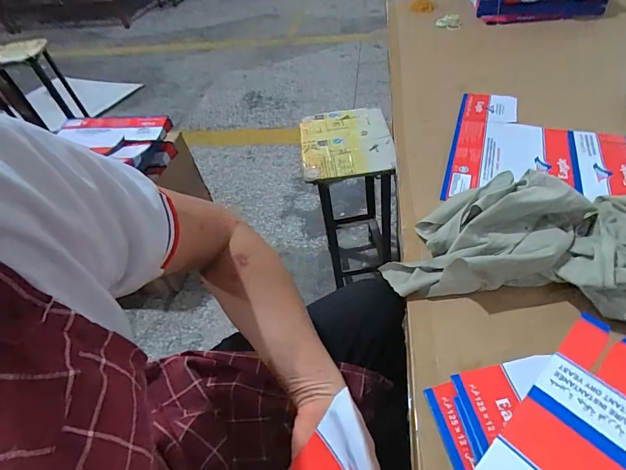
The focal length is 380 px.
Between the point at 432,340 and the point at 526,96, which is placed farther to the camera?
the point at 526,96

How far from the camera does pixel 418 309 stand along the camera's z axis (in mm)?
443

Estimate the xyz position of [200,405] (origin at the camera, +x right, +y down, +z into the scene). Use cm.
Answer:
(-11.6, 17.9, 42.3)

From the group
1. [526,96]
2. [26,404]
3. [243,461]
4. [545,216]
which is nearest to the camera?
[26,404]

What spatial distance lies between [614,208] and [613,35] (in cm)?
88.3

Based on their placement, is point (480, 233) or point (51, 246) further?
point (480, 233)

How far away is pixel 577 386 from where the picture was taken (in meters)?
0.288

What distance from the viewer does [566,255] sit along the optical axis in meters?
0.417

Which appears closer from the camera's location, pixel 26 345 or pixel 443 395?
pixel 26 345

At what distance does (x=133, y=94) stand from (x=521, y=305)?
264.0 cm

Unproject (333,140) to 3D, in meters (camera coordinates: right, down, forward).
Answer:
(0.058, -0.241, 0.981)

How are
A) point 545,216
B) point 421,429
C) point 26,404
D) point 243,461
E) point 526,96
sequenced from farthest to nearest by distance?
point 526,96 → point 545,216 → point 243,461 → point 421,429 → point 26,404

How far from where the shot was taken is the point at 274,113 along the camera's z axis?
218.7 cm

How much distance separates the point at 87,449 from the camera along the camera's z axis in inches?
7.89

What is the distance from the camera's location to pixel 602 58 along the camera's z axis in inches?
40.66

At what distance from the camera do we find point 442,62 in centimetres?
114.8

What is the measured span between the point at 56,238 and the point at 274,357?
0.752 ft

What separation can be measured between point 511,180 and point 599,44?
0.915 meters

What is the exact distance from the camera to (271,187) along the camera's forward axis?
181.4 cm

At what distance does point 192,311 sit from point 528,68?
135.9 centimetres

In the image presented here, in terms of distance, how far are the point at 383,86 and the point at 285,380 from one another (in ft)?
7.089

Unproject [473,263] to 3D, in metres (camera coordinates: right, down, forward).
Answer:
(0.183, 0.032, 0.416)

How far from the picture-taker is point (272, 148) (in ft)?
6.417
